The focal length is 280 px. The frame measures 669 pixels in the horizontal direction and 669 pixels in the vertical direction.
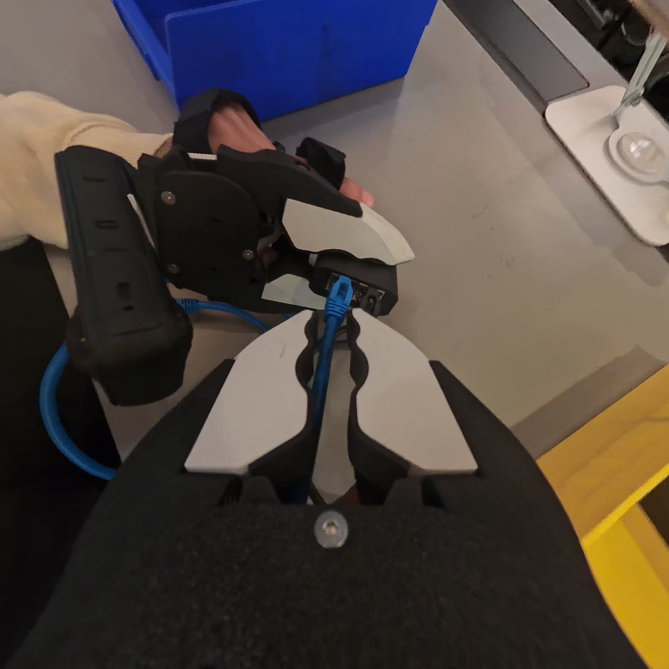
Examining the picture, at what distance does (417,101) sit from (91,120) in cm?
34.4

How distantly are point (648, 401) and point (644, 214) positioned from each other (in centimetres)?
25.1

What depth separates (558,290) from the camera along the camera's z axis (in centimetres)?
29.8

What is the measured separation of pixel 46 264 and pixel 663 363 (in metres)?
0.595

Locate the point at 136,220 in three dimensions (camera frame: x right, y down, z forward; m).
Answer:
(-0.077, -0.045, 0.109)

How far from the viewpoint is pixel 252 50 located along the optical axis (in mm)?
242

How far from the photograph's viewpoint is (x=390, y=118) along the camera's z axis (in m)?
0.336

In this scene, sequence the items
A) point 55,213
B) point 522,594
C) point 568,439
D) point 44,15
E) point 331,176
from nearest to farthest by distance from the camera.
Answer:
point 522,594
point 331,176
point 55,213
point 568,439
point 44,15

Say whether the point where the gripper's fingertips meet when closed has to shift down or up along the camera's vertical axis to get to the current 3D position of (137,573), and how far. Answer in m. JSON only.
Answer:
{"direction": "down", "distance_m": 0.047}

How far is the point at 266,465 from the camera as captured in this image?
0.065 m

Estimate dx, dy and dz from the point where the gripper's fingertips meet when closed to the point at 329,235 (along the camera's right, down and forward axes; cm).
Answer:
(-0.2, -4.5, 1.2)

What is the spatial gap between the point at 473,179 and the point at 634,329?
0.236 m

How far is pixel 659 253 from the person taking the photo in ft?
1.079

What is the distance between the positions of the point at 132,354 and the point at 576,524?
0.218 m

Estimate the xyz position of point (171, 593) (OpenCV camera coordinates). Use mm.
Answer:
(-24, 39, 42)

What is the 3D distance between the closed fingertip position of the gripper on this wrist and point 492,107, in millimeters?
412

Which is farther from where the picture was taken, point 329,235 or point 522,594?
point 329,235

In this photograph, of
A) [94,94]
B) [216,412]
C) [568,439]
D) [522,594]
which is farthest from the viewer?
[94,94]

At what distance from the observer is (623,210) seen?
33.5 centimetres

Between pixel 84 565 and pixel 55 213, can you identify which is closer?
pixel 84 565

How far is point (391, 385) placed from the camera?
0.279 feet

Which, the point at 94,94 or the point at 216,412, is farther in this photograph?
the point at 94,94

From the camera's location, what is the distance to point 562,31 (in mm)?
426

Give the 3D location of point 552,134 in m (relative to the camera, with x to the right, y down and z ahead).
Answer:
(0.281, -0.259, 0.363)

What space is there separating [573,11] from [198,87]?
2768 millimetres

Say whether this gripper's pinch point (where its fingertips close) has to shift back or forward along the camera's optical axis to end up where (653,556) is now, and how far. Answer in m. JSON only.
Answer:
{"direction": "forward", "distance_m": 0.091}

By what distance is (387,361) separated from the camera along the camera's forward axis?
9.4cm
